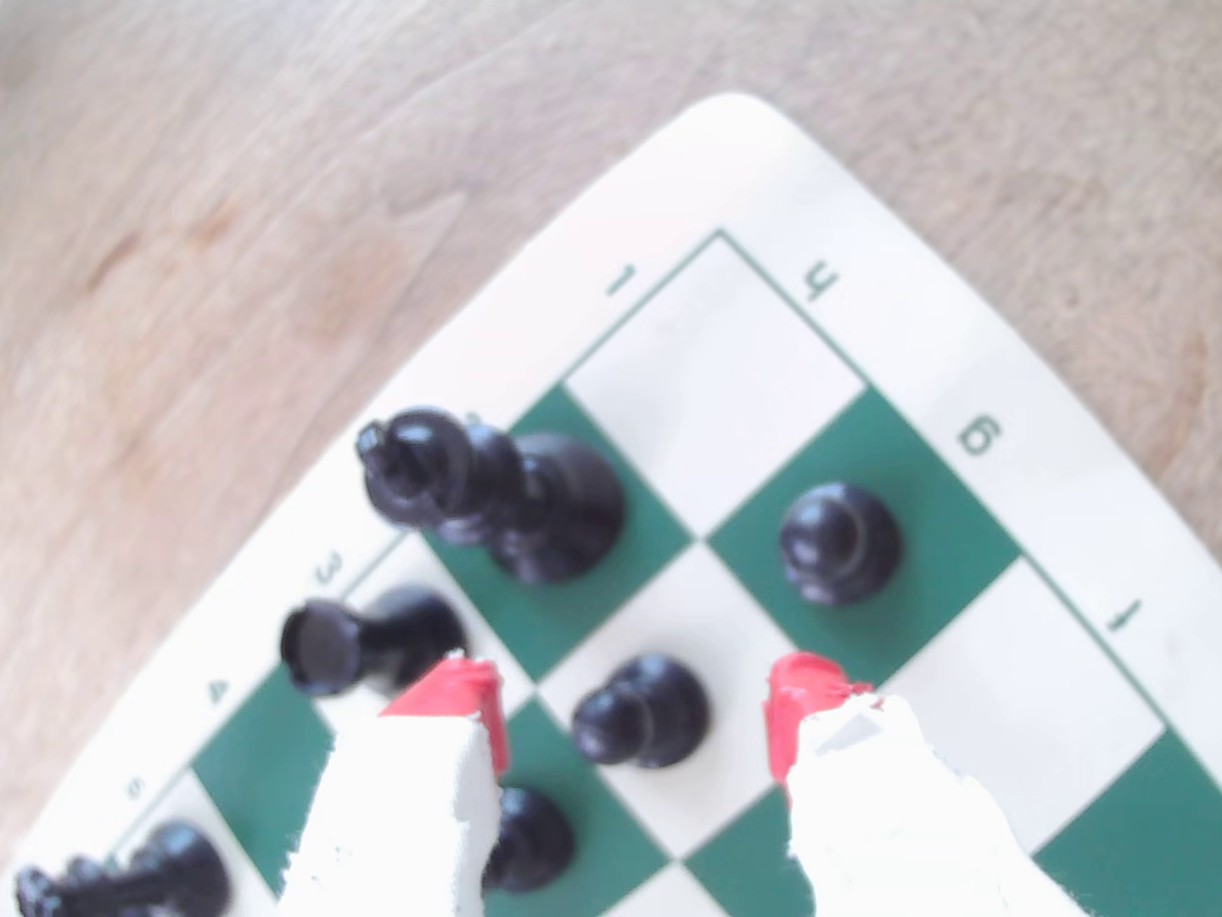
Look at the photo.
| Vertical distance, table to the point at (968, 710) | 0.0 in |
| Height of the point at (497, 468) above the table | 1.5 in |
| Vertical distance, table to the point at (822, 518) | 0.9 in |
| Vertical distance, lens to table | 6.5 in |
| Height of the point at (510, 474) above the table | 1.4 in |
